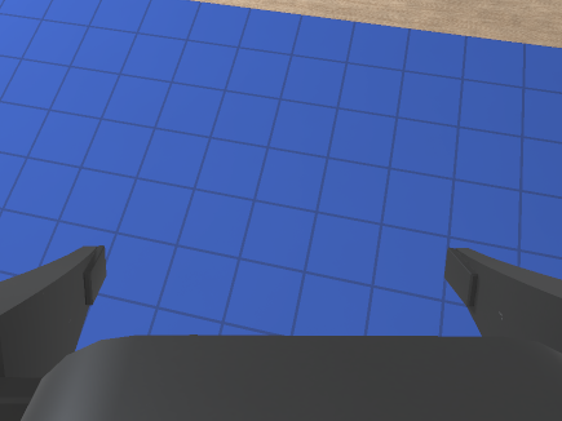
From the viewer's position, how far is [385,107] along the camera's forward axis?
1.588 feet

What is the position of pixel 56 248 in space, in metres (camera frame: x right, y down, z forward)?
(-0.170, 0.029, 0.434)

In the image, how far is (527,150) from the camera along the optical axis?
46.6 cm

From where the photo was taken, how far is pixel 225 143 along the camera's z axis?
0.471 metres

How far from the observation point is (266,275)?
0.424 m

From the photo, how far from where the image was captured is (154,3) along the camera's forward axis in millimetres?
538

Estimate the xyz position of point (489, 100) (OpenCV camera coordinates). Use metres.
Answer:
(0.169, -0.090, 0.486)

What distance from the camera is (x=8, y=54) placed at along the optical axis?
515mm

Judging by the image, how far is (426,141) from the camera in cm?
47.0

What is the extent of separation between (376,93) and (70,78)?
26.8 centimetres

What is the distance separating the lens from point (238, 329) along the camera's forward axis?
1.339ft

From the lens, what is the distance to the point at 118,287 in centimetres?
42.1

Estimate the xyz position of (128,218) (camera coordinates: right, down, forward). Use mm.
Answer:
(-118, 7, 444)
